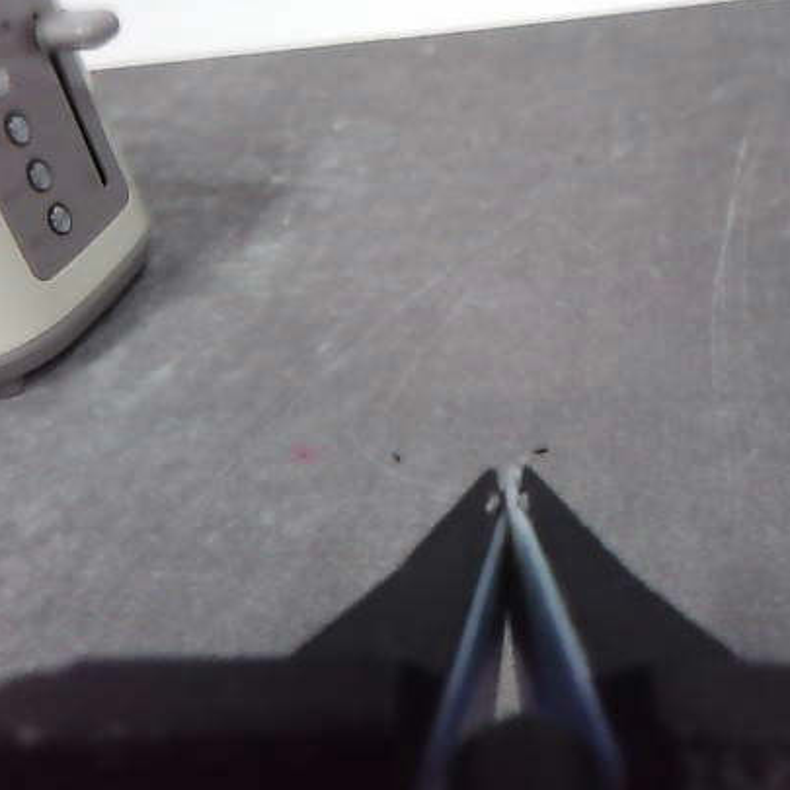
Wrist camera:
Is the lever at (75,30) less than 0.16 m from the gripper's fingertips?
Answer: Nope
